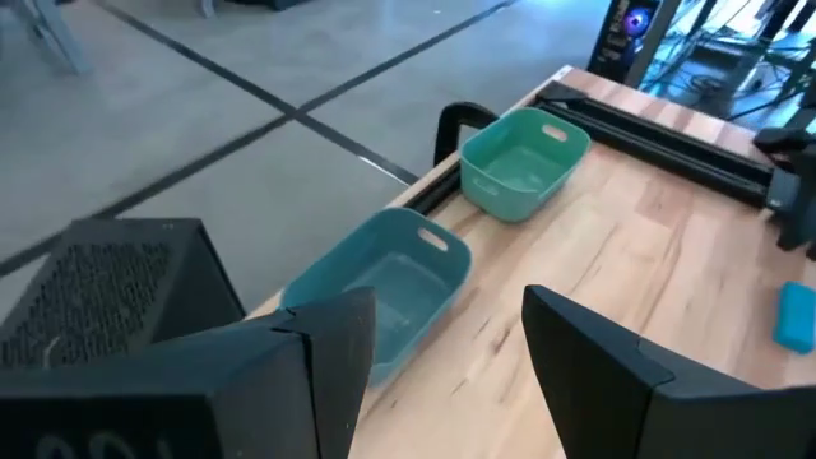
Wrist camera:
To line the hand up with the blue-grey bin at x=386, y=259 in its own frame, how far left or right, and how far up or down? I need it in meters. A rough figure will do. 0.04 m to the left, 0.11 m down
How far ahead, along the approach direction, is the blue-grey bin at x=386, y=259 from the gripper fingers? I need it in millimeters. approximately 290 mm
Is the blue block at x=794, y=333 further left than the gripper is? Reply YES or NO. NO
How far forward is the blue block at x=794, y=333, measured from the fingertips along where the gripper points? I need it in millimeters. approximately 225 mm
